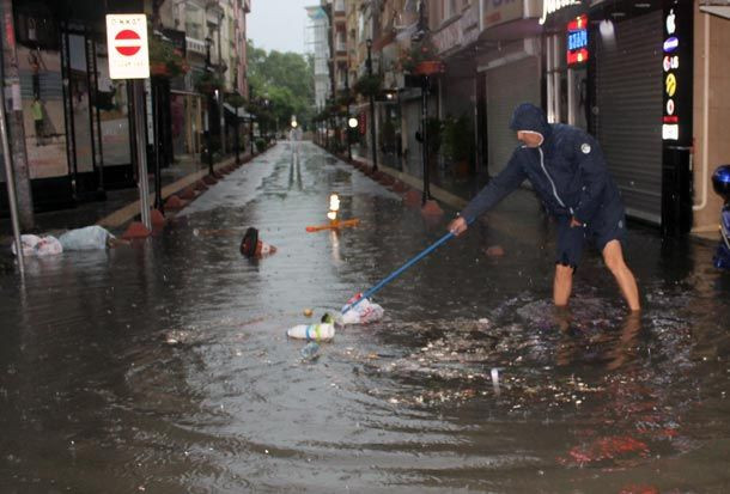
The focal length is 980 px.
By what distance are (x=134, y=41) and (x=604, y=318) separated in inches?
362

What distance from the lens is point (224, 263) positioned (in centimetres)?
1138

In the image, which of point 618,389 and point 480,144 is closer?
point 618,389

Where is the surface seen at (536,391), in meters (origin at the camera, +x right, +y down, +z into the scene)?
(0.99, 0.84, 5.67)

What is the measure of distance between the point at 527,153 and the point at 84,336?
12.0 ft

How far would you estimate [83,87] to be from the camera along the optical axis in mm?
21953

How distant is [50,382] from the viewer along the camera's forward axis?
245 inches

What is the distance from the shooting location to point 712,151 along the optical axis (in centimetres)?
1220

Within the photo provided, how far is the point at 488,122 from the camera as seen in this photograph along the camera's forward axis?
26.9m

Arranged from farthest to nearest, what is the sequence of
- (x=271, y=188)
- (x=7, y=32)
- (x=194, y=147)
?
(x=194, y=147), (x=271, y=188), (x=7, y=32)

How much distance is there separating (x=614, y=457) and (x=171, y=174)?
3017 centimetres

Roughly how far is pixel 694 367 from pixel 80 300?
5601 millimetres

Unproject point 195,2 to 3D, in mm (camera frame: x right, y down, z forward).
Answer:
(-10788, -15553, 62562)

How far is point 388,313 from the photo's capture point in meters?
8.05

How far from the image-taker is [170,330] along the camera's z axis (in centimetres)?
762

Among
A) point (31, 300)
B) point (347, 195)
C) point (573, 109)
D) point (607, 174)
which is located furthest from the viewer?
point (347, 195)

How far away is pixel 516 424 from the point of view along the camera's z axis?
5.12 metres

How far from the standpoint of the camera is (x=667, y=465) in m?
4.48

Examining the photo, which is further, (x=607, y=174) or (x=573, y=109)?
(x=573, y=109)

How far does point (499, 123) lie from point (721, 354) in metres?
19.4

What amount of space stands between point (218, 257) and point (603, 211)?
5.74 m

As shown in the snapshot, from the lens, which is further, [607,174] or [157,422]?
[607,174]

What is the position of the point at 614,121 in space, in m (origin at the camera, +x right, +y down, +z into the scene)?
(3.94, -1.99, 15.52)
